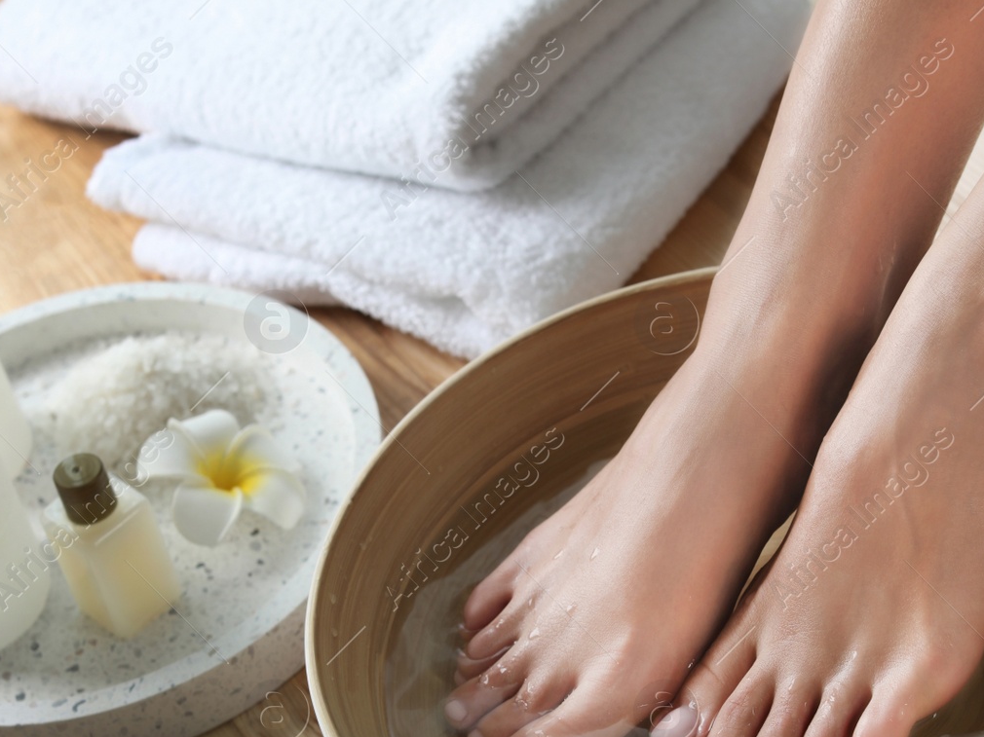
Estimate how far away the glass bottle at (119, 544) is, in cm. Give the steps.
Endpoints: (69, 456), (143, 629)
True size ≈ 11.4 cm
Apparent size = √((143 − 69)² + (629 − 456)²) = 188 px
Focal length ≈ 1320 px
Depth = focal length × true size / apparent size = 1320 × 11.4 / 188 = 80.0 cm
